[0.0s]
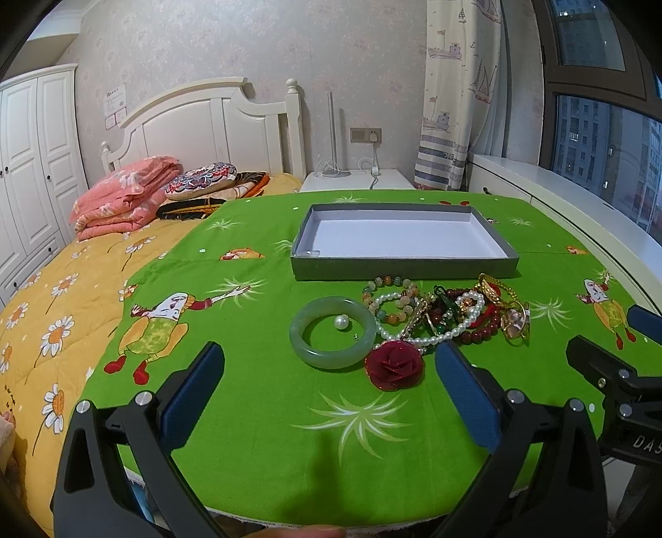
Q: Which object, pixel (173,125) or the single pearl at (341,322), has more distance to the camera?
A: Pixel (173,125) is farther.
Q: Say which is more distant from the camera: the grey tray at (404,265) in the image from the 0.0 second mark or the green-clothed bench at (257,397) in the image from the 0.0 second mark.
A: the grey tray
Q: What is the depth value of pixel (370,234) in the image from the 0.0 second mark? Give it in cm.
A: 38.6 cm.
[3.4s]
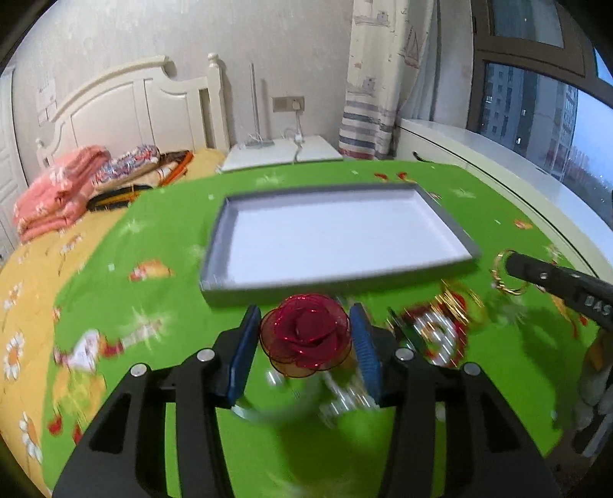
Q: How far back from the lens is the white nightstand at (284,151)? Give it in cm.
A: It's about 102.3 cm away.
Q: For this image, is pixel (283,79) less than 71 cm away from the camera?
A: no
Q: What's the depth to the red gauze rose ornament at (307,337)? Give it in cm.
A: I'd say 10.0 cm.
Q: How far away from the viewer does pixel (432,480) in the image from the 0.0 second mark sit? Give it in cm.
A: 11.6 cm from the camera.
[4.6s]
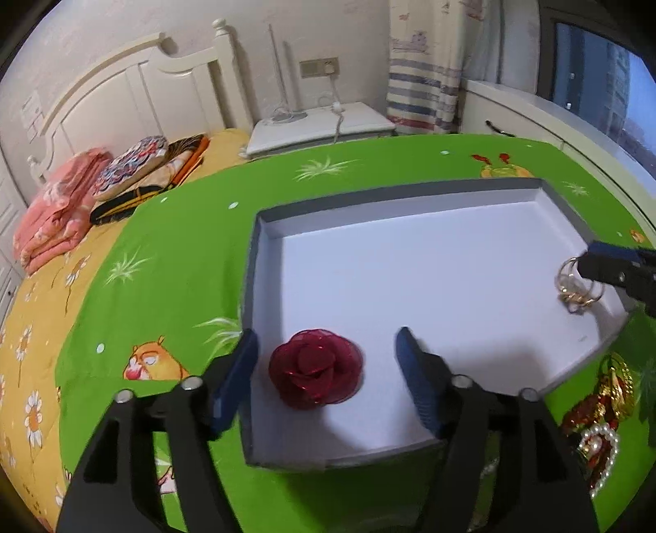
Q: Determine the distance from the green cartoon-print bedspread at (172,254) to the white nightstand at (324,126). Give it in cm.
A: Somewhere around 77.2 cm.
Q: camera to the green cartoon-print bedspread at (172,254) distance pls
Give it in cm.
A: Approximately 22.0 cm.
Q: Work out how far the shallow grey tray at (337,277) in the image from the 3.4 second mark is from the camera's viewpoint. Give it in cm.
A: Depth: 19.5 cm.
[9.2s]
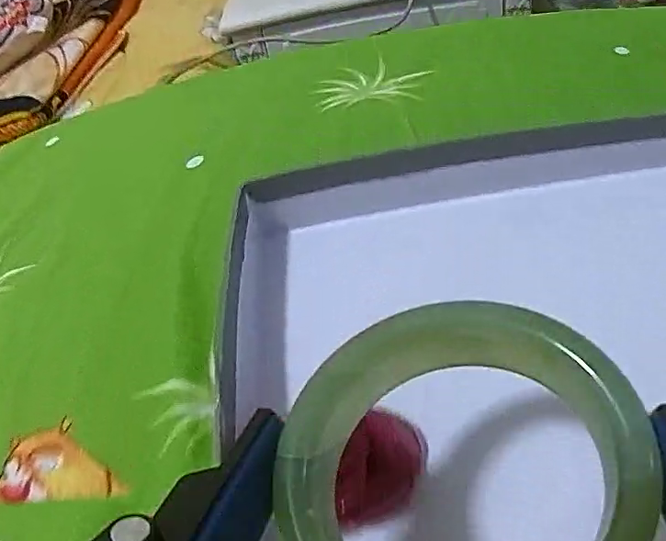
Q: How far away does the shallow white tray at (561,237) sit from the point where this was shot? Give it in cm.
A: 21.8 cm, roughly.
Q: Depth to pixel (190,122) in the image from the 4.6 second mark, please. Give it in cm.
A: Depth: 90.4 cm.
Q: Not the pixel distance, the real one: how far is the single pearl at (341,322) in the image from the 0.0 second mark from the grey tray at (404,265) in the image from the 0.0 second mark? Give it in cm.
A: Just about 10.1 cm.
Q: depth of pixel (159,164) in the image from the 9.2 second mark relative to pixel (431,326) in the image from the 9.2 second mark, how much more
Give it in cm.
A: The gap is 20.6 cm.
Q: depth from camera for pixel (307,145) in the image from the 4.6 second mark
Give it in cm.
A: Around 77.4 cm.
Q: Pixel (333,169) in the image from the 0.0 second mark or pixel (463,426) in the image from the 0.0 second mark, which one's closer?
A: Pixel (463,426) in the image from the 0.0 second mark is closer to the camera.
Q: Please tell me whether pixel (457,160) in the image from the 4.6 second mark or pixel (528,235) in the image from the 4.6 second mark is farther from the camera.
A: Pixel (457,160) in the image from the 4.6 second mark, by depth.
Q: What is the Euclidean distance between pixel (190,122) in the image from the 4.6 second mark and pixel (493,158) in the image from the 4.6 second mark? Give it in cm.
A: Close to 119.7 cm.
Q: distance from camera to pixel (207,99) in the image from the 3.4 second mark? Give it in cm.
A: Around 98.1 cm.
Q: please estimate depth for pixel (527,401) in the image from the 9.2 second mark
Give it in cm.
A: 17.7 cm.
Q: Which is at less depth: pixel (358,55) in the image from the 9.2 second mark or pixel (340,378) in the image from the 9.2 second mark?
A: Pretty sure it's pixel (340,378) in the image from the 9.2 second mark.
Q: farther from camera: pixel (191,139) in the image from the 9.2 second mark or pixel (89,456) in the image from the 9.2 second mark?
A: I'd go with pixel (191,139) in the image from the 9.2 second mark.
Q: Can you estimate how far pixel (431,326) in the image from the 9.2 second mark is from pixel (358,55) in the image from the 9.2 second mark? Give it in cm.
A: It's about 28.9 cm.
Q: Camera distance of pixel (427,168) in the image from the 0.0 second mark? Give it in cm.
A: Approximately 104.7 cm.
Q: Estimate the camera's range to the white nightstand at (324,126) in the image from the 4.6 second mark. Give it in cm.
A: It's about 79.7 cm away.
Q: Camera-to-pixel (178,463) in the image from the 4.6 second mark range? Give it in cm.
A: Close to 3.9 cm.
